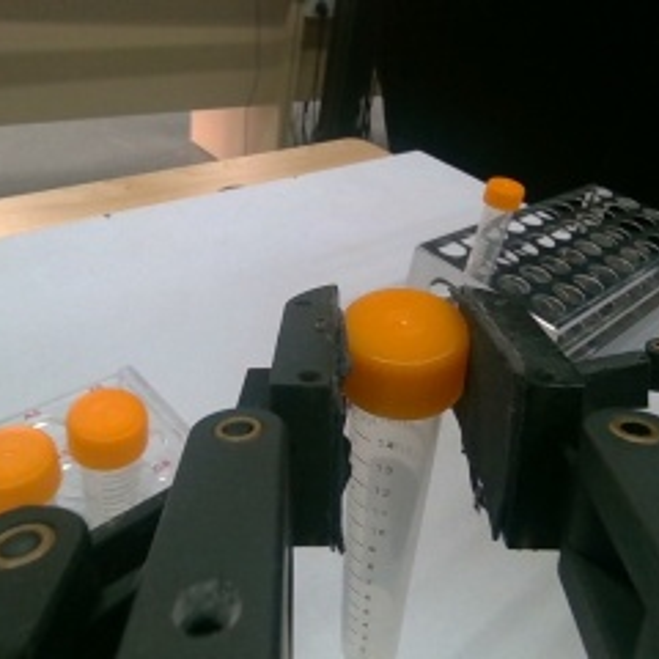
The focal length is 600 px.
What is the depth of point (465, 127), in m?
1.423
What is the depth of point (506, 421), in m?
0.079
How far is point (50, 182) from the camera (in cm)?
194.3
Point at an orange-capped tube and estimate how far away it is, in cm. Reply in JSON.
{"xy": [407, 347], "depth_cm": 9.4}
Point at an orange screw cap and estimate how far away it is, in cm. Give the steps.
Location: (108, 413)
Edge pixels: (107, 388), (107, 468)
Apparent size = 468 − 388 = 80 px
Actual size ≈ 2.2 cm
Distance = focal length × actual size ÷ apparent size = 600 × 2.2 ÷ 80 = 16.5 cm
